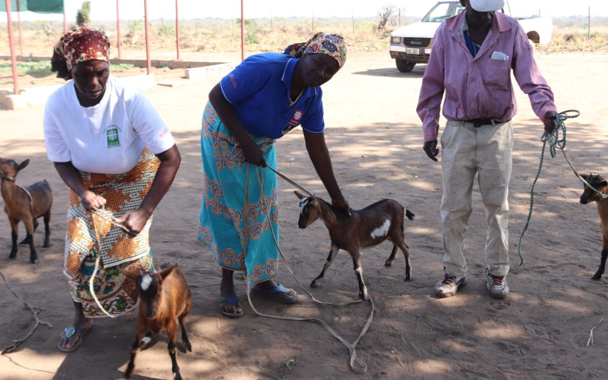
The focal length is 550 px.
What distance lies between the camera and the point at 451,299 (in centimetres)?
445

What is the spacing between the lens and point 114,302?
3.65 metres

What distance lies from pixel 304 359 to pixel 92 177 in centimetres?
181

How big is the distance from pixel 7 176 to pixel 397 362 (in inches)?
155

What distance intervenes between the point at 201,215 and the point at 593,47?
25519 millimetres

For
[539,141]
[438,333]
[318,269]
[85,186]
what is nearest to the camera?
[85,186]

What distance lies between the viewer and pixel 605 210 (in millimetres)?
4703

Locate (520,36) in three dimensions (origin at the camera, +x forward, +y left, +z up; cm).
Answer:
(402, -159, 113)

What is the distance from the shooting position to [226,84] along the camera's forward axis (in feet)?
12.2

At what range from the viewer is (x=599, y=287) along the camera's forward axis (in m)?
4.59

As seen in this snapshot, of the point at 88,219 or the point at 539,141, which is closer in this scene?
the point at 88,219

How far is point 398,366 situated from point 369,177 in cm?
423

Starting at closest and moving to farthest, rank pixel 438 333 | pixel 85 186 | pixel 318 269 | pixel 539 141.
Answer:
1. pixel 85 186
2. pixel 438 333
3. pixel 318 269
4. pixel 539 141

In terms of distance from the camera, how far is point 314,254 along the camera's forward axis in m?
5.30

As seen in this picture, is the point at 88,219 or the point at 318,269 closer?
the point at 88,219

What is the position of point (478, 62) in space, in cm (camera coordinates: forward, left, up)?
(402, -128, 93)

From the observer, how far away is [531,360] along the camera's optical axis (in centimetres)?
363

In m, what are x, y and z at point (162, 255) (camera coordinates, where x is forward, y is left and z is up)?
(5.14, 1.32, -0.61)

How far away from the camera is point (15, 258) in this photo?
17.0 ft

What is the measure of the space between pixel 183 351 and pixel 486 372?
199cm

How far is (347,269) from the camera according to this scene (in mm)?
5031

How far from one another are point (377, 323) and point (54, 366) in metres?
2.23

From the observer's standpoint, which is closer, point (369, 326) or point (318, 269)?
point (369, 326)
